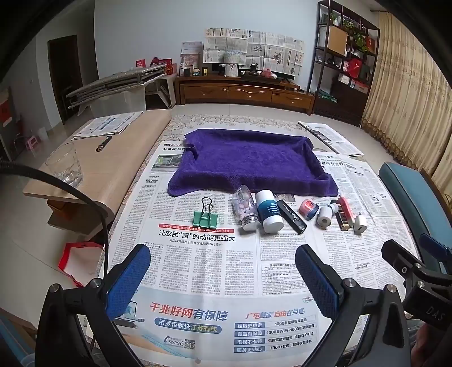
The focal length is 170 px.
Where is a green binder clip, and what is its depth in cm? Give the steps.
Location: (204, 218)
Edges: (195, 211), (216, 214)
Apparent size = sqrt((216 - 195)**2 + (214 - 211)**2) = 21 px
True size ~ 3.9 cm
Depth = focal length * true size / apparent size = 170 * 3.9 / 21 = 31.6 cm
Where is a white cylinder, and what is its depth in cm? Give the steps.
Location: (267, 207)
Edges: (261, 190), (276, 232)
Apparent size = sqrt((276 - 261)**2 + (232 - 190)**2) = 45 px
True size ~ 8.1 cm
Depth = focal length * true size / apparent size = 170 * 8.1 / 45 = 30.6 cm
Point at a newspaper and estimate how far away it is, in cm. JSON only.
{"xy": [228, 287], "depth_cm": 22.8}
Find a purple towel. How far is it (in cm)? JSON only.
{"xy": [222, 159], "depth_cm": 42.9}
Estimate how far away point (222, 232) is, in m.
0.292
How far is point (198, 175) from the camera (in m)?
0.342
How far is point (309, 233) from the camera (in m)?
0.293
